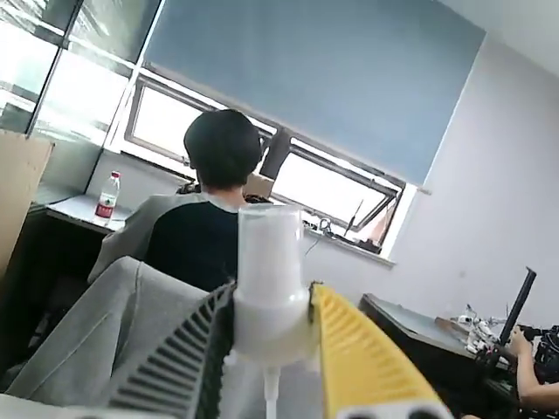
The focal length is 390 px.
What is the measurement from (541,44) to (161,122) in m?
2.35

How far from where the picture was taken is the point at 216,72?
7.067 ft

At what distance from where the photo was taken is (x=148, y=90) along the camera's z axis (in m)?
2.21

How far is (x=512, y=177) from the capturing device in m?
2.64

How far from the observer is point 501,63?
2535 mm

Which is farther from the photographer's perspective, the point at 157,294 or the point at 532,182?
the point at 532,182

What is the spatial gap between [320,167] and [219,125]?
1534mm

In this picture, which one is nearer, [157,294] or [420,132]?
[157,294]

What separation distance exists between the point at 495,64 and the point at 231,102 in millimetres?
1715

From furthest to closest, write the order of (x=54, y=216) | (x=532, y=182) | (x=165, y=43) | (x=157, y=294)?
1. (x=532, y=182)
2. (x=165, y=43)
3. (x=54, y=216)
4. (x=157, y=294)

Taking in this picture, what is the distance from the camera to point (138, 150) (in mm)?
2247

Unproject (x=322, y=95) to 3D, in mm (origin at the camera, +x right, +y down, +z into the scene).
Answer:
(241, -667, 2262)

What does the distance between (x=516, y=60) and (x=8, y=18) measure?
2.76 m

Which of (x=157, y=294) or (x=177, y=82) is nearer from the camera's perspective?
(x=157, y=294)

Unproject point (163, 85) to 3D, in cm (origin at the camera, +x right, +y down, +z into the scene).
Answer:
(-65.5, -71.0, 221.4)

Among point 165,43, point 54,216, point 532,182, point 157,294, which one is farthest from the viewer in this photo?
point 532,182

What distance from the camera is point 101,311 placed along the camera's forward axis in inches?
22.34

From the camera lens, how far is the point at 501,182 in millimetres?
2632

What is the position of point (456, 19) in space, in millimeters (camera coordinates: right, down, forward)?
(1048, -1147, 2360)

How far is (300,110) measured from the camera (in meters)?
2.25

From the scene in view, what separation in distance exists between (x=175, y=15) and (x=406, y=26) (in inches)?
51.34

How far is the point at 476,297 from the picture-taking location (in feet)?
8.79

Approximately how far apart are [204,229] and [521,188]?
2.54m
